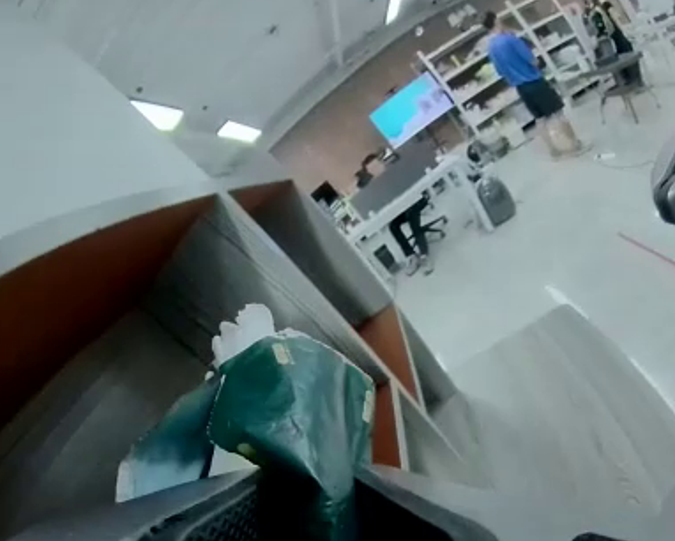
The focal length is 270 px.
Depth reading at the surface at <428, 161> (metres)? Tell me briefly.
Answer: Roughly 2.34 m.
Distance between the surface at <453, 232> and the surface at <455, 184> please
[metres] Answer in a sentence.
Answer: It comes to 0.53 m.
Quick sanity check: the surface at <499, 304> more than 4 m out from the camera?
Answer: No
